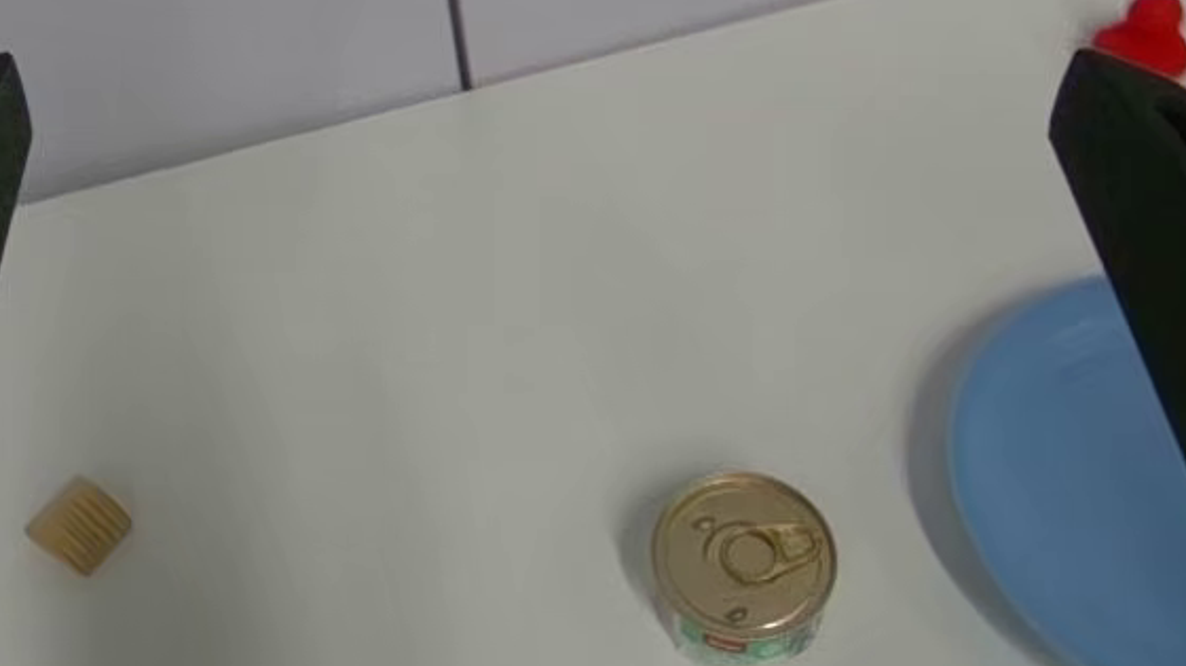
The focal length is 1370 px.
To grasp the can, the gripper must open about sixty-three millimetres.
